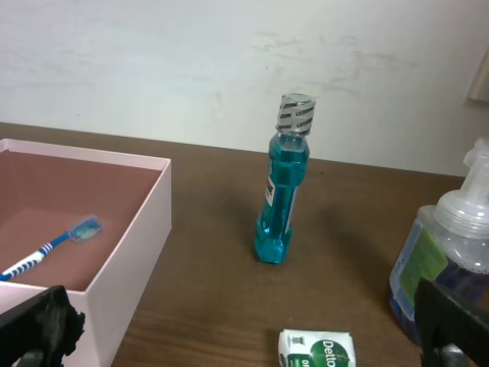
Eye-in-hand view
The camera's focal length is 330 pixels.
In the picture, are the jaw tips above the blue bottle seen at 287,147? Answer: no
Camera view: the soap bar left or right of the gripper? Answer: right
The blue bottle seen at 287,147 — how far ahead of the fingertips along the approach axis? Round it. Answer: approximately 21 centimetres
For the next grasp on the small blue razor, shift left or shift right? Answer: left
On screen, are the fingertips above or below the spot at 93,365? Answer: above
